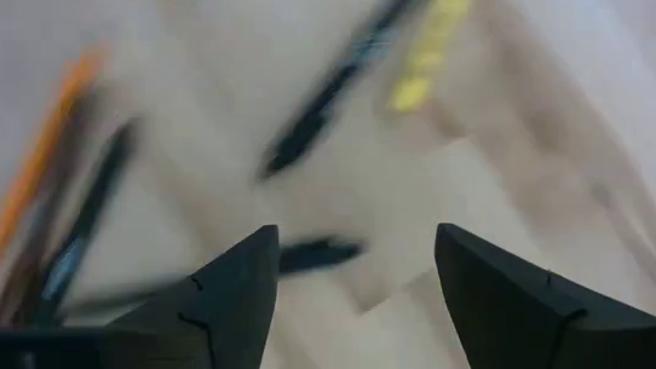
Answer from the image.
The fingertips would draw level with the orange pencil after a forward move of three inches.
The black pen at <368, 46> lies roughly four inches from the fingertips.
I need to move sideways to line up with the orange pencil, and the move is six inches left.
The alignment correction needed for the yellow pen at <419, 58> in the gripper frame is one inch right and two inches up.
